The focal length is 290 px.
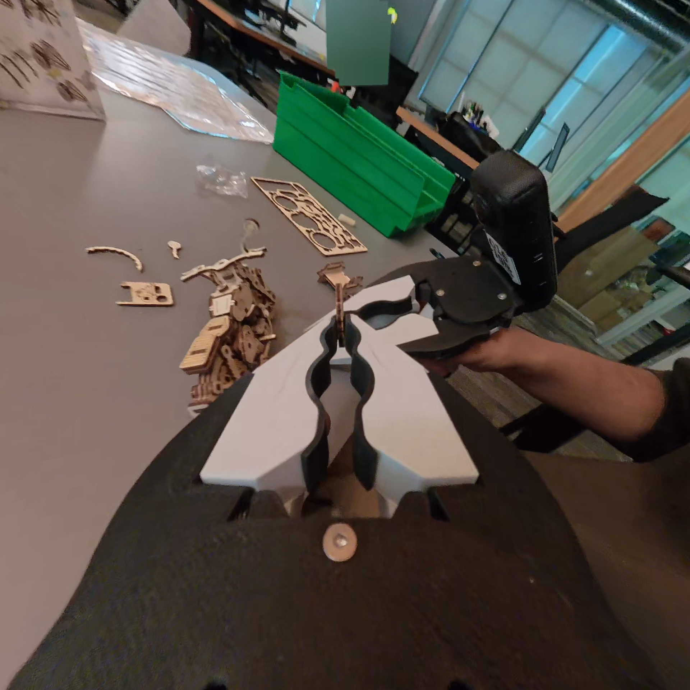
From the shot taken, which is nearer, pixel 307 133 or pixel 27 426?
pixel 27 426

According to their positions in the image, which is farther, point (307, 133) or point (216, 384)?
point (307, 133)

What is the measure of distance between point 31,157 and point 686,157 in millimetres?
7404

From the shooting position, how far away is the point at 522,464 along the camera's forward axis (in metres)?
0.07

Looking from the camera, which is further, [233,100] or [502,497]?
[233,100]

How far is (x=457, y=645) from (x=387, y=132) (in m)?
0.71

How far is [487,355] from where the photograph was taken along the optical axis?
0.27 meters

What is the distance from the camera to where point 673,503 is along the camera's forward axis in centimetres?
20.1

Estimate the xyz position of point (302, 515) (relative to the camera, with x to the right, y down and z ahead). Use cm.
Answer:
(-2.5, 9.8, 16.6)

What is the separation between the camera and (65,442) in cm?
13.7

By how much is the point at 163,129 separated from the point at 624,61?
288.00 inches

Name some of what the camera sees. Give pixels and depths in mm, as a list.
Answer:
- green bin (354, 149): 433 mm

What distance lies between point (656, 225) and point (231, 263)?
6990mm

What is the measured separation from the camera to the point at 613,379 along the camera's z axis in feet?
1.02

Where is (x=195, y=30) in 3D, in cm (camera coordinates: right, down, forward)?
(-93.6, -197.4, 181.4)

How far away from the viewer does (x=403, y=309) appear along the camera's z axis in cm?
24.0

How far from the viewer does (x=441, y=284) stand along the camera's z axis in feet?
0.75

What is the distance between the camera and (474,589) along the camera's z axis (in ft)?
0.15
